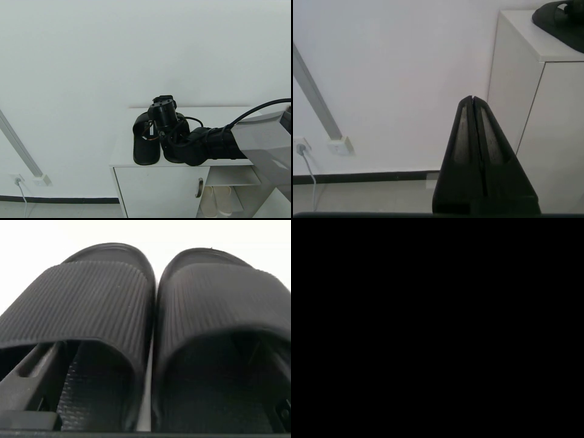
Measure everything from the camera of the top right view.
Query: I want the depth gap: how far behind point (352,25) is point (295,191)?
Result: 38.9 cm
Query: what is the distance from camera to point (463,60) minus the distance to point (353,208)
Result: -25.5 cm
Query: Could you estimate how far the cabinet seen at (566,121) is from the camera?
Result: 34.1 cm
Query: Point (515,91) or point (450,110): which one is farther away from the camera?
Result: Point (450,110)
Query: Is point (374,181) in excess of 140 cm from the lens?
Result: No
